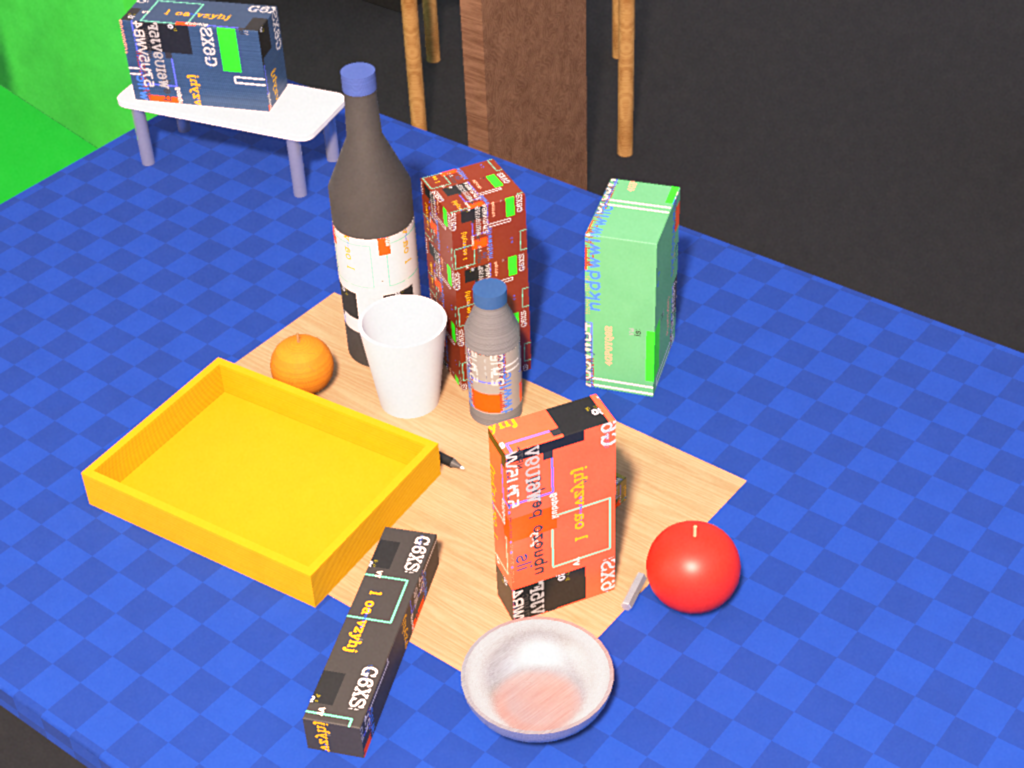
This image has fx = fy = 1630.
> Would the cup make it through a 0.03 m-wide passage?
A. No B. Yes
A
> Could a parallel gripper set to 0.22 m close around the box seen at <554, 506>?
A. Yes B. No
A
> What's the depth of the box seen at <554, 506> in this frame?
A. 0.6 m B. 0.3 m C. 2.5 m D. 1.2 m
D
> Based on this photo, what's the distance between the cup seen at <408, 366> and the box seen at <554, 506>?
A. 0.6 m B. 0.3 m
B
